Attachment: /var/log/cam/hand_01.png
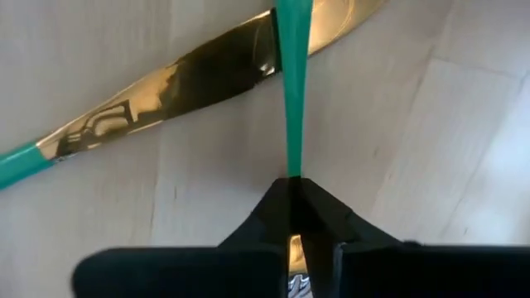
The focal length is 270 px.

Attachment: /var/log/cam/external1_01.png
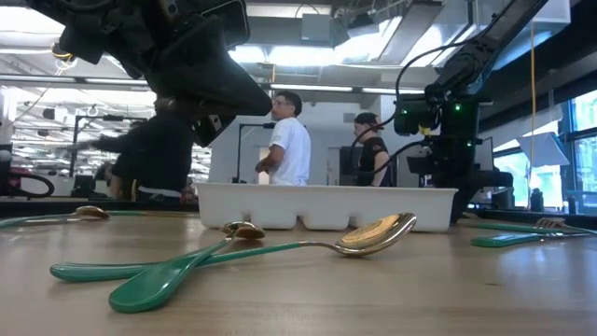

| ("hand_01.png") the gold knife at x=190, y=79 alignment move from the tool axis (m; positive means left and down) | 0.033, -0.047 |
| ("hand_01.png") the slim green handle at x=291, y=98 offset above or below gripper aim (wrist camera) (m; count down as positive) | -0.039 |
